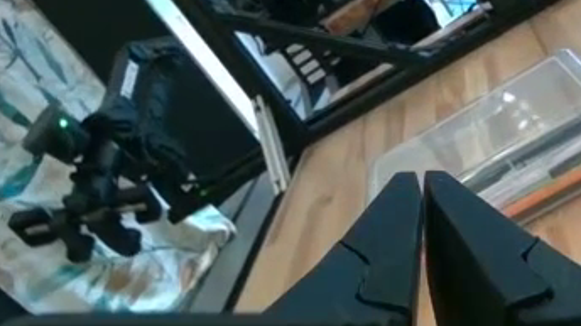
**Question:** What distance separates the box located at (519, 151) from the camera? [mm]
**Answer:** About 382 mm.

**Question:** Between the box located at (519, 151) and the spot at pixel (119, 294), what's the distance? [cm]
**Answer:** Somewhere around 308.6 cm.

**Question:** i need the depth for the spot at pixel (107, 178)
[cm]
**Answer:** That's 81.9 cm.

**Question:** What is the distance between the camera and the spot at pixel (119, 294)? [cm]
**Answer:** Its depth is about 319.4 cm.

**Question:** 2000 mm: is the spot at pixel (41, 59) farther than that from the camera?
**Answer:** yep

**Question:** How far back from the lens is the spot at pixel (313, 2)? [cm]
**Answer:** Roughly 203.8 cm from the viewpoint.

